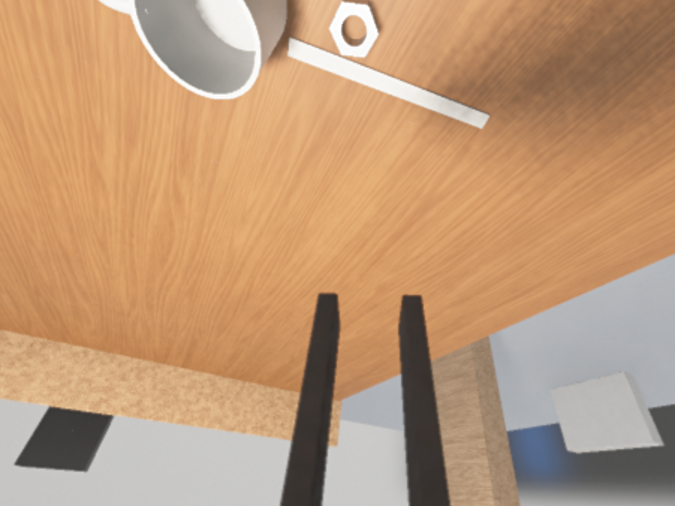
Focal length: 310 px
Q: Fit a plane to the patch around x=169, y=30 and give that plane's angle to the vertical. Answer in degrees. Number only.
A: 0
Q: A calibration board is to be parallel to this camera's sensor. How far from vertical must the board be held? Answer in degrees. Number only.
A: 40
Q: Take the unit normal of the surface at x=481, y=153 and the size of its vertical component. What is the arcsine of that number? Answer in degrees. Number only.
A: 90
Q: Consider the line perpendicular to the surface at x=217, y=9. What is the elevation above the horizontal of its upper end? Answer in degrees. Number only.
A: 90
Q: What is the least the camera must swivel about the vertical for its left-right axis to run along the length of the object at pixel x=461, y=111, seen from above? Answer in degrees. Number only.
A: 13
